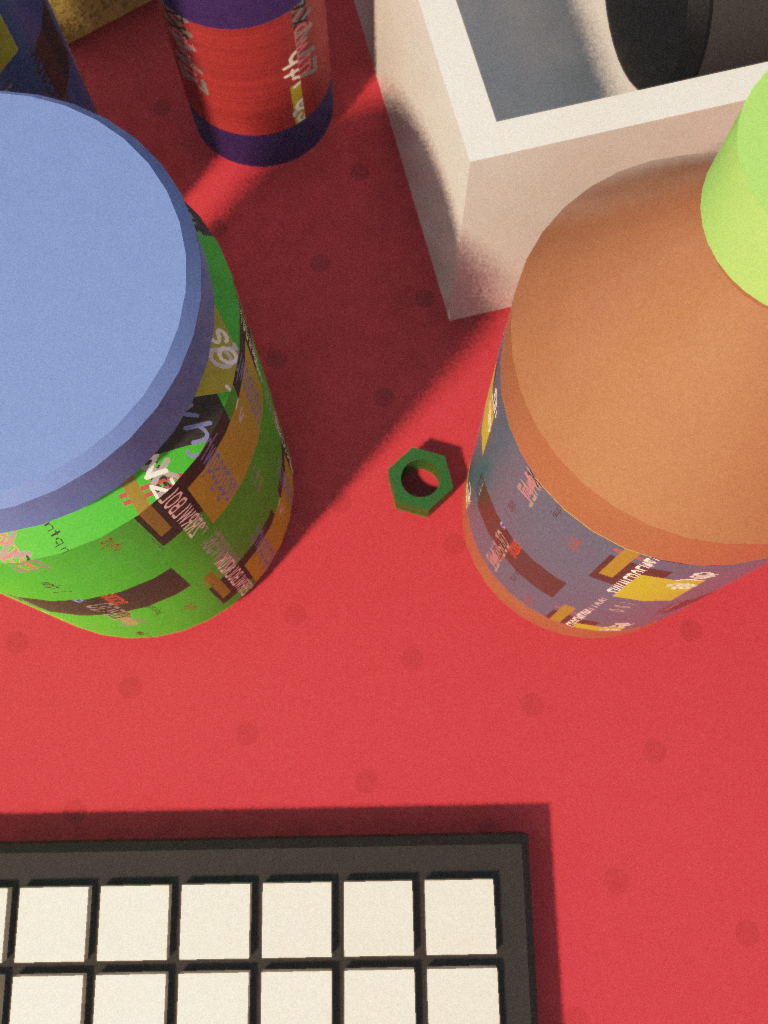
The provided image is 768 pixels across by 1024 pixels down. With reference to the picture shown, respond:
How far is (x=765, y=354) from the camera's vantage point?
0.122 meters

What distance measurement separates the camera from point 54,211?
0.488 feet

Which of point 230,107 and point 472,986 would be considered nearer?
point 472,986

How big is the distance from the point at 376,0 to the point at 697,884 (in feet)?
0.836

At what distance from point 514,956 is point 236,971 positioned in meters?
0.064

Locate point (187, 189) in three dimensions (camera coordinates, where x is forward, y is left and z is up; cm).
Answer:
(28.6, 6.1, 10.0)

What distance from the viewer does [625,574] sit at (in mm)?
174

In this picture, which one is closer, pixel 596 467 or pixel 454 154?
pixel 596 467

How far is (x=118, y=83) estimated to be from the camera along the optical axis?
0.974 ft

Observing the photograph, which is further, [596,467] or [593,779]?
[593,779]

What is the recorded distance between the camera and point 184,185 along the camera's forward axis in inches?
11.29

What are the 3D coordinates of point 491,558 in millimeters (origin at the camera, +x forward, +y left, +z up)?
(230, -27, -12)

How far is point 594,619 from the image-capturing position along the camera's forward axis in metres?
0.220

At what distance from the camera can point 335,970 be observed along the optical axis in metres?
0.215

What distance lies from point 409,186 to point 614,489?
175 mm

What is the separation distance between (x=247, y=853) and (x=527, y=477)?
11.9 centimetres

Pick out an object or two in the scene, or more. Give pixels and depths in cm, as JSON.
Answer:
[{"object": "nut", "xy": [424, 463], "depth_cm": 25.6}]

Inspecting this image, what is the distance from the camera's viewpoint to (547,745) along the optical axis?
24.2 cm
